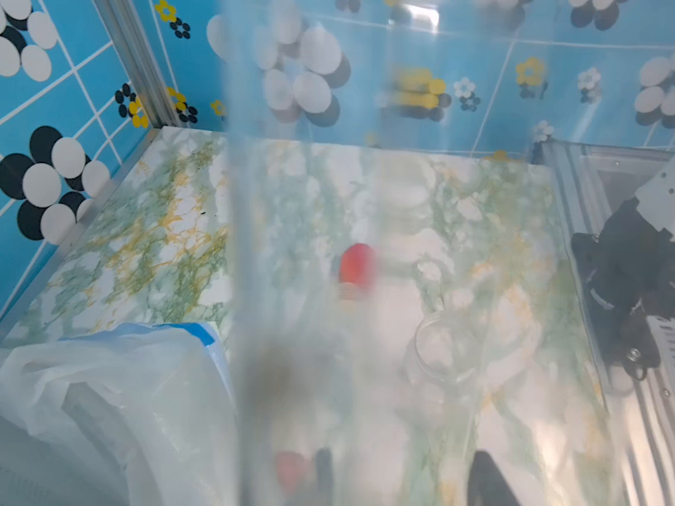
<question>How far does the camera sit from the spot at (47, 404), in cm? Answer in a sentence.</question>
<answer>From the lens, the spot at (47, 404) is about 19.4 cm away.</answer>
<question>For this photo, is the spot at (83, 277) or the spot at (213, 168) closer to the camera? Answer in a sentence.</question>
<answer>Out of the spot at (83, 277) and the spot at (213, 168), closest to the camera is the spot at (83, 277).</answer>
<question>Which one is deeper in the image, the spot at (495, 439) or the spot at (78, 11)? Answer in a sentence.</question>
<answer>Of the spot at (78, 11) and the spot at (495, 439), the one with the larger depth is the spot at (78, 11).</answer>
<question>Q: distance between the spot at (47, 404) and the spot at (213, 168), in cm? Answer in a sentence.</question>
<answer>Measured point to point, the spot at (47, 404) and the spot at (213, 168) are 55.3 cm apart.</answer>
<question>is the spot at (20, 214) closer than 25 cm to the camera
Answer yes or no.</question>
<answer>No.</answer>
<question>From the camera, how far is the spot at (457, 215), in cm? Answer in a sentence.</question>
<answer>From where the picture was taken, the spot at (457, 215) is about 59.4 cm away.</answer>
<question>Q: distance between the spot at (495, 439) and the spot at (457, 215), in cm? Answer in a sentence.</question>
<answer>In the real scene, the spot at (495, 439) and the spot at (457, 215) are separated by 30.2 cm, point to point.</answer>
